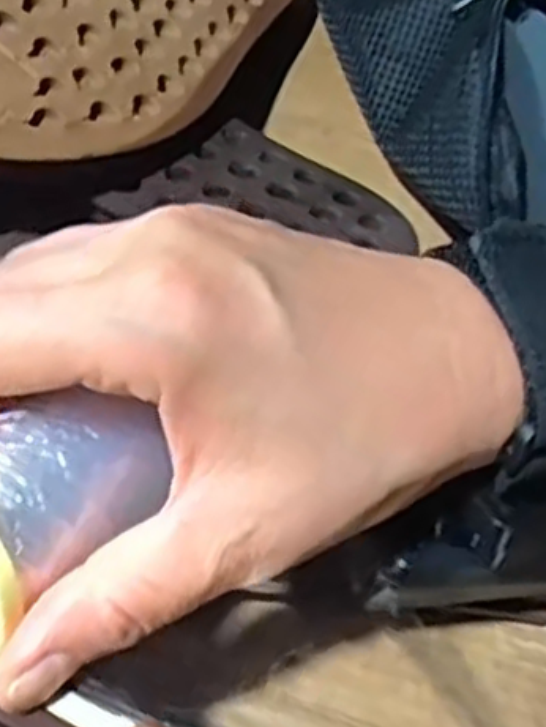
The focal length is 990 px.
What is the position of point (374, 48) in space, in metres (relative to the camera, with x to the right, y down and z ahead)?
(0.043, -0.134, 0.408)

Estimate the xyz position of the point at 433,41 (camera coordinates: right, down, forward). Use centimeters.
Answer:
(6.5, -13.1, 39.1)

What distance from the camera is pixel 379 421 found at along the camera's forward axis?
209mm

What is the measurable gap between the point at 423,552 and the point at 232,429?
0.243ft

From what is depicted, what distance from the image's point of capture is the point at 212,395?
0.661ft

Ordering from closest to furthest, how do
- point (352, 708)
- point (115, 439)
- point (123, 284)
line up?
point (123, 284) < point (115, 439) < point (352, 708)

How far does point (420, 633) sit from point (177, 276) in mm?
152

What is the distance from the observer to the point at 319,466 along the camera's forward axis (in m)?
0.208

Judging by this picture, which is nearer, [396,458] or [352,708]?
[396,458]

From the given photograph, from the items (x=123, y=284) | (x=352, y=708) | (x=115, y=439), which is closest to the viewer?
(x=123, y=284)

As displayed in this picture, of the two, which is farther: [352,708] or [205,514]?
[352,708]

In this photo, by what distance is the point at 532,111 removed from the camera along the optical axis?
13.58 inches

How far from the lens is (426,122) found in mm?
366

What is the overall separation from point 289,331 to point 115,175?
16.6cm

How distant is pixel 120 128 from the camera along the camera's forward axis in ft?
1.108

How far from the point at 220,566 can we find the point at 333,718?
94 mm

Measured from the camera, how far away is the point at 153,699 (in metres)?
0.282

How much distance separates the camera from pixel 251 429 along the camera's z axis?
205mm

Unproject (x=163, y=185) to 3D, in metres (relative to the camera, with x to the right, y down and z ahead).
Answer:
(-0.039, -0.064, 0.349)

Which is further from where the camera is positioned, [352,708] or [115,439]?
[352,708]

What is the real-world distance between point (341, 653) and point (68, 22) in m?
0.235

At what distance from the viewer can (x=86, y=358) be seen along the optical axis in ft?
0.642
